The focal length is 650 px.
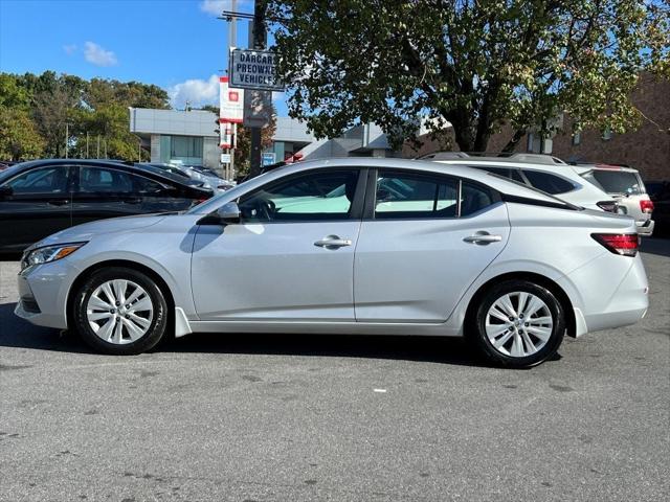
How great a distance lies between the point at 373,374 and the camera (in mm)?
5066

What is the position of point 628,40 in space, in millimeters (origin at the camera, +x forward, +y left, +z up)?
(11383, -5165, 3711)

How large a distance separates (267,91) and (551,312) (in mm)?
8185

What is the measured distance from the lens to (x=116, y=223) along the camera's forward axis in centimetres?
543

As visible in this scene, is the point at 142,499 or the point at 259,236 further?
the point at 259,236

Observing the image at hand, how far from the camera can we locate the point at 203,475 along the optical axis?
336 centimetres

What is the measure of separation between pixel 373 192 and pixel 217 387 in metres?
1.95

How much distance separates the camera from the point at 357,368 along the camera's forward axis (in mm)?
5219

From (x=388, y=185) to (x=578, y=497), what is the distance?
2.81 meters

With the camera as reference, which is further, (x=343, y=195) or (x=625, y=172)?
(x=625, y=172)

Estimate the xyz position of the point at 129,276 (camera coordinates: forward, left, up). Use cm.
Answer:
(520, 165, -21)

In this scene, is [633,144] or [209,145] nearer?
[633,144]

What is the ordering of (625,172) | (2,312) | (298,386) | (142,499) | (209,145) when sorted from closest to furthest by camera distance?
(142,499) < (298,386) < (2,312) < (625,172) < (209,145)

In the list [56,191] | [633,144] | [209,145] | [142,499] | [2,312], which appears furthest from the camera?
[209,145]

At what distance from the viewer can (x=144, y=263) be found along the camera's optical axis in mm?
5156

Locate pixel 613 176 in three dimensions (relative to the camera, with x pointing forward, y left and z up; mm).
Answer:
(13242, -5709, 1532)

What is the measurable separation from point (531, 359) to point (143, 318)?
3.15 metres

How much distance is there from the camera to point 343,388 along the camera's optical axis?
4734 millimetres

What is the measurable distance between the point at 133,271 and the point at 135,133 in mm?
66889

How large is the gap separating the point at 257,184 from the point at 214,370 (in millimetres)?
1530

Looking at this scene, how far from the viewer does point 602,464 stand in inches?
143

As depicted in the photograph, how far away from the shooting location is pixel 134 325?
5.26 metres

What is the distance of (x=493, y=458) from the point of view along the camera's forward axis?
366cm
